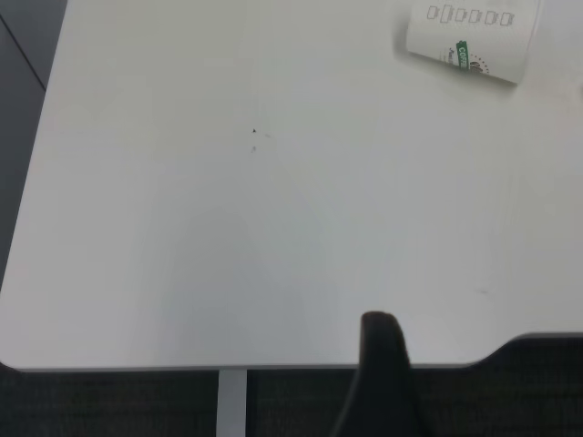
**Question:** Is the point at column 134, row 305 more in the foreground than the point at column 554, row 34?
**Answer:** Yes.

**Question:** Does the point at column 548, row 46 fall at a range of less than 30 cm from the camera?
**Answer:** No.

**Question:** What's the camera's distance to the cup at column 469, row 41 (centimeters)? Round it.
**Answer:** Around 56 cm.

**Question:** The point at column 356, row 158 — depth (centimeters)? Round it.
**Answer:** Around 55 cm.

**Question:** depth of the point at column 494, row 70
Report lengths in centimeters. Round it.
**Answer:** Around 57 cm.

**Question:** The point at column 250, row 55 — depth (centimeters)? Round it.
**Answer:** Around 60 cm.

**Question:** From the camera, how far is the point at column 238, row 406 (centimeters)? Round it.
**Answer:** Around 116 cm.

**Question:** Any idea how far the point at column 554, row 34 is from the cup at column 469, row 41 (centimeters)? Round it.
**Answer:** Around 13 cm.

